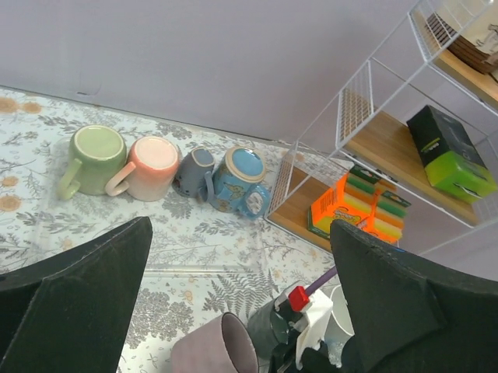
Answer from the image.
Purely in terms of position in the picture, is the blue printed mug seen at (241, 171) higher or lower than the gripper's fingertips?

higher

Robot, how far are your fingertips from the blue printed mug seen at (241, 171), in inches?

15.6

